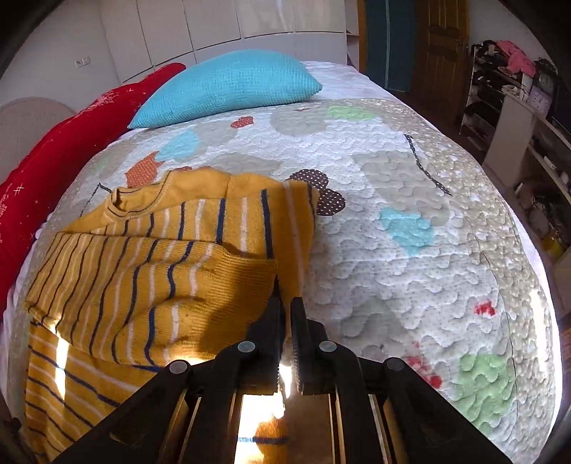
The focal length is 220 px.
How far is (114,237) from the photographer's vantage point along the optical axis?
19.2 centimetres

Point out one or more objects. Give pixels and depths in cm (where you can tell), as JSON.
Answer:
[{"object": "wooden door", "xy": [443, 53]}, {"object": "sweater", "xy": [160, 243], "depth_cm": 17.3}, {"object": "sleeve cuff", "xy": [249, 271], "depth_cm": 14.6}]

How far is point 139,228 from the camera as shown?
0.199 meters

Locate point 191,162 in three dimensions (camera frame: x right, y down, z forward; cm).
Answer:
(-13.9, -12.7, 29.9)

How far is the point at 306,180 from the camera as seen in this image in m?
0.238

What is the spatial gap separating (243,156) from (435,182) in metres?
0.254

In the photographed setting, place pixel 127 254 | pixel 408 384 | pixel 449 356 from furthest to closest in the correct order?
1. pixel 127 254
2. pixel 449 356
3. pixel 408 384

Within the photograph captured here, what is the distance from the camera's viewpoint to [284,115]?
33.6 cm

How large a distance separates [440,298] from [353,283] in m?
0.076

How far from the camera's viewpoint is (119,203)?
0.861 feet

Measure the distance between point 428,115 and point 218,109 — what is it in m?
2.354

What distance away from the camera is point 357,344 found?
133 mm

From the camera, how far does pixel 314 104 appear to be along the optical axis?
0.368m

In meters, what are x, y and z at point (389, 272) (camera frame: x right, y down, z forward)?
(0.086, 0.021, 0.160)

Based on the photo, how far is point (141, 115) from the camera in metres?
0.358

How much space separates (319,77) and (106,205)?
2.361 feet

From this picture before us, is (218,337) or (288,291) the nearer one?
(218,337)

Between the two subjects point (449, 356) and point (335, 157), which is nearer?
point (449, 356)
